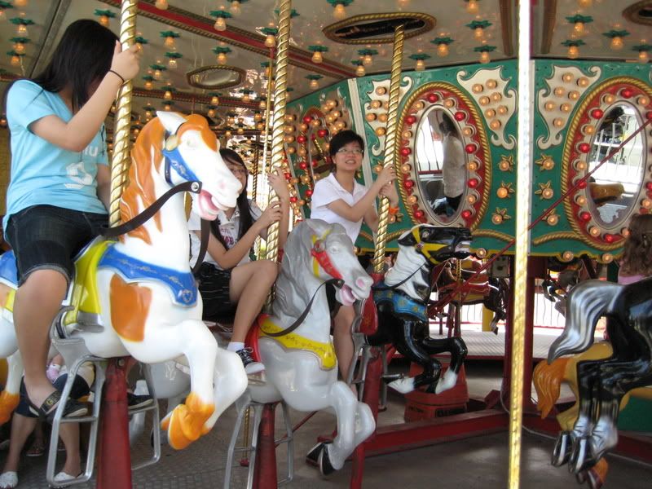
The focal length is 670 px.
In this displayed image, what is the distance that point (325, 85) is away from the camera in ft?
17.4

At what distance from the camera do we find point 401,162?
5098 millimetres

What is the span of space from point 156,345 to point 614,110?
12.8 ft

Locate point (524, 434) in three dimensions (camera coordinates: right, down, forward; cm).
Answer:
(140, 134, 468)

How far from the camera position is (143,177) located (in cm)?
185

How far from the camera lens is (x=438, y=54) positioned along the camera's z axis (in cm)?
466

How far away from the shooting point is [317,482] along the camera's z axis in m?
3.54

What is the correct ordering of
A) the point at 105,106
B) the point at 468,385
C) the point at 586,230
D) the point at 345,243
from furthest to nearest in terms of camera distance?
the point at 468,385 → the point at 586,230 → the point at 345,243 → the point at 105,106

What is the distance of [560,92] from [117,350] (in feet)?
12.0

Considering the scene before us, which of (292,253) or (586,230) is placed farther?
(586,230)

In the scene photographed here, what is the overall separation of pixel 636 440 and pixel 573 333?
1522 millimetres

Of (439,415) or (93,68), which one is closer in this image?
(93,68)

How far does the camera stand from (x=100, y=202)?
2.10 metres

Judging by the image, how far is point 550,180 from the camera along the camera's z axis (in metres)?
4.66

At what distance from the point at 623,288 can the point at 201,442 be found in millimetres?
2680

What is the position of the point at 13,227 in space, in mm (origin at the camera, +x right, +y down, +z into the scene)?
(-894, -48, 1904)

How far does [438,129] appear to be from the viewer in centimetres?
492

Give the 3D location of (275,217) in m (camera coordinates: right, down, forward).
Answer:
(-0.20, -0.11, 2.67)

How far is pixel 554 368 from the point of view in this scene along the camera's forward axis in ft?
10.9

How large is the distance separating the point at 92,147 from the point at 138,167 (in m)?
0.32

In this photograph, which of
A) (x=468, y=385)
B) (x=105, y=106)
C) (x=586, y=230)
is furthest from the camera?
(x=468, y=385)

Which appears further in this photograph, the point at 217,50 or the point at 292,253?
the point at 217,50

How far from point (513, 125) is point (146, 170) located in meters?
3.43
